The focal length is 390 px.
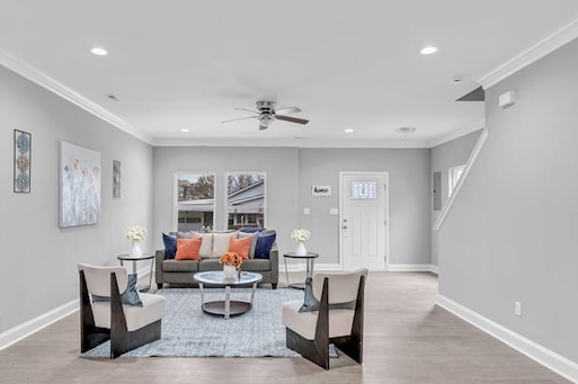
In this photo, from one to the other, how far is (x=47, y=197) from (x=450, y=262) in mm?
4827

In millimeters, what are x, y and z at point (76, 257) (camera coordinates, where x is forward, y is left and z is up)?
(4606, 2631, -808)

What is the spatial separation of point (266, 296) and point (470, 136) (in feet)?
14.2

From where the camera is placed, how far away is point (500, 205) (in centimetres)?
403

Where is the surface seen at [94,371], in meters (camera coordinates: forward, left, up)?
(2.89, 1.53, -1.40)

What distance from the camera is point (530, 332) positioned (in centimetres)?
350

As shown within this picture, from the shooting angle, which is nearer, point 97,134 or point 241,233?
point 97,134

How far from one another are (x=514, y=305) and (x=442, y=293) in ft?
4.96

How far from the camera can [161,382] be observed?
2740 mm

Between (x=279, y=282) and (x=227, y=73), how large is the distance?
3.93 metres

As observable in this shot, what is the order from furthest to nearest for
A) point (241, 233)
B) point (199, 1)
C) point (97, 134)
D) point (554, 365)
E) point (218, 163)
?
1. point (218, 163)
2. point (241, 233)
3. point (97, 134)
4. point (554, 365)
5. point (199, 1)

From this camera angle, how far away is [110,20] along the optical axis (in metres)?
2.84

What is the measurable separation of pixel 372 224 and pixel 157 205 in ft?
14.7

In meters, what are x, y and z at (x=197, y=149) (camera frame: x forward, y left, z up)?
(7.97, 1.90, 0.88)

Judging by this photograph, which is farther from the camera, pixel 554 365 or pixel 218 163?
pixel 218 163

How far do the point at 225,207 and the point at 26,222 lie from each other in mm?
4475

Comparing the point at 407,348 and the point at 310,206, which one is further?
the point at 310,206

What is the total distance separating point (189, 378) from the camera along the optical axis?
9.22 ft

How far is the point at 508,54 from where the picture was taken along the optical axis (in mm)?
3646

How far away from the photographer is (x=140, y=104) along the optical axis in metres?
5.18

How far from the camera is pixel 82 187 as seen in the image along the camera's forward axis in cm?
474

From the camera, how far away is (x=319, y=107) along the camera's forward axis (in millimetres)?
5477

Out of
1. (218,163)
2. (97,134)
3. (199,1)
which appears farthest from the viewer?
(218,163)
